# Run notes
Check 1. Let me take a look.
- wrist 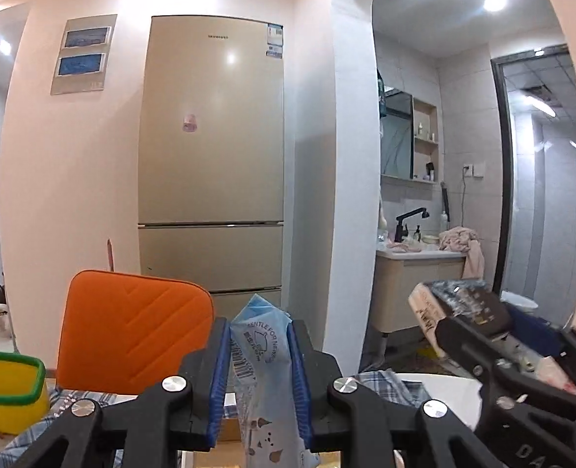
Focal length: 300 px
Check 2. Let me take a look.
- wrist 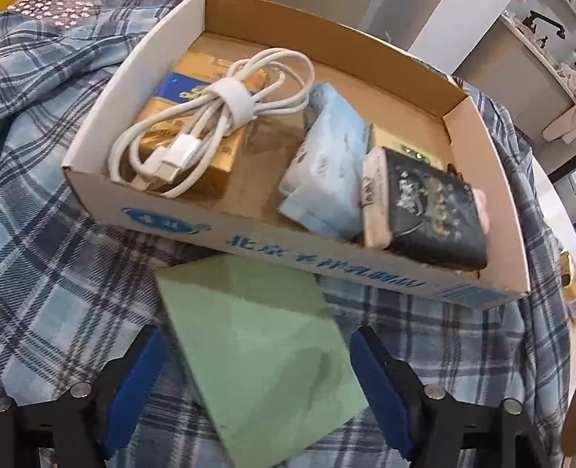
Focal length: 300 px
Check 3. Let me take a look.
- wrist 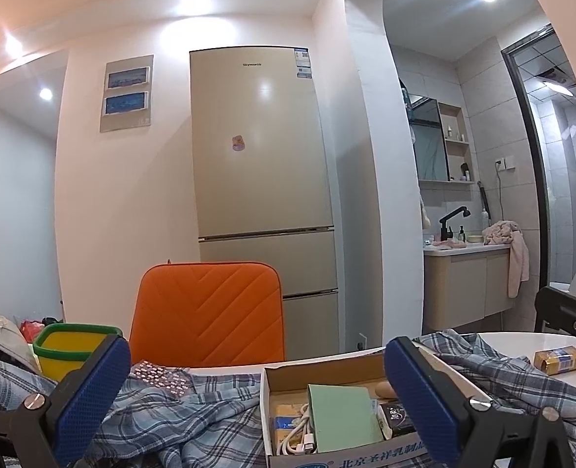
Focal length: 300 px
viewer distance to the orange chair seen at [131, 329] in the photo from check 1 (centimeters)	49
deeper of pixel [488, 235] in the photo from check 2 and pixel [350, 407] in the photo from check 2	pixel [488, 235] in the photo from check 2
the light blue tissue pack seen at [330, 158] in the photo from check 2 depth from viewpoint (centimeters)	13
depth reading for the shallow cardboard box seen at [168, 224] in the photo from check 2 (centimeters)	11
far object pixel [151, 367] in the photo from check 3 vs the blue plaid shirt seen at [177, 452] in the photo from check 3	pixel [151, 367] in the photo from check 3
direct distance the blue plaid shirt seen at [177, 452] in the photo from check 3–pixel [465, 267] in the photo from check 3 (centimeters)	159
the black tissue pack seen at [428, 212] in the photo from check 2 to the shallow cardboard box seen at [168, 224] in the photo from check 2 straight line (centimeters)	11
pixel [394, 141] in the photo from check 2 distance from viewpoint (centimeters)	17
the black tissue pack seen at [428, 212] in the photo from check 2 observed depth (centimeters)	12
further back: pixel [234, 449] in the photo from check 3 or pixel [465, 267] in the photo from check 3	pixel [465, 267] in the photo from check 3
